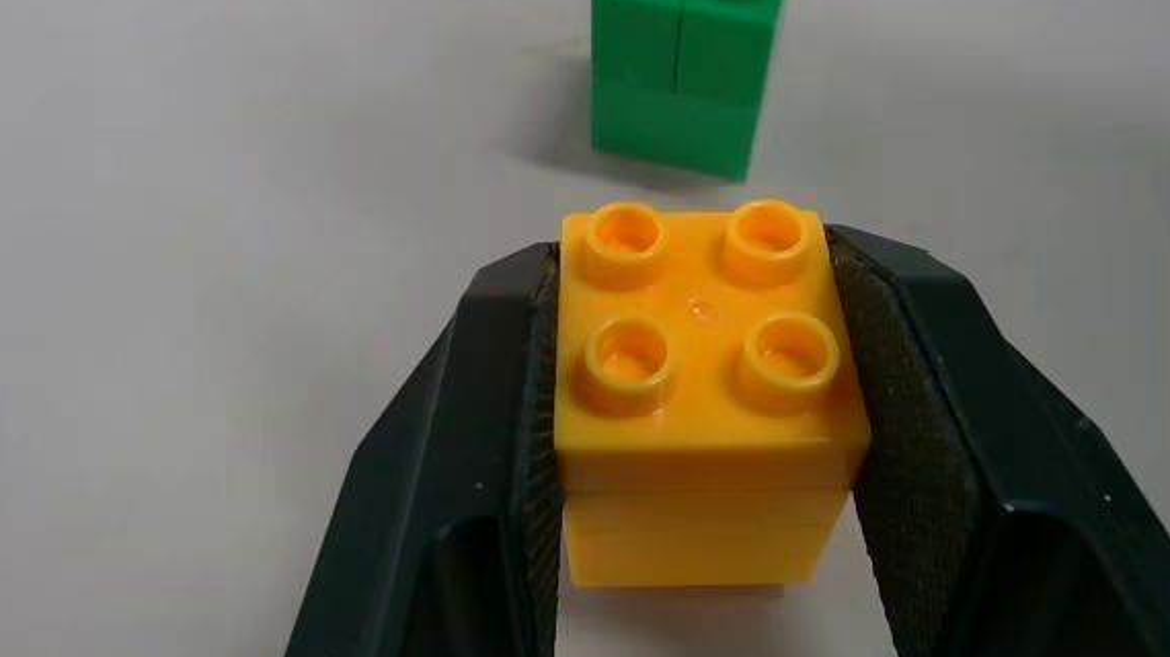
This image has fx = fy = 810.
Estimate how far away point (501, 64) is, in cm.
17.6
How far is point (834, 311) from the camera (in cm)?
8.9
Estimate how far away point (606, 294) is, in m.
0.091
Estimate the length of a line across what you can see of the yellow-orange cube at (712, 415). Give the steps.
Real size ≈ 4.7 cm
Edges: (712, 214), (712, 586)
Apparent size = 586 − 214 = 372 px
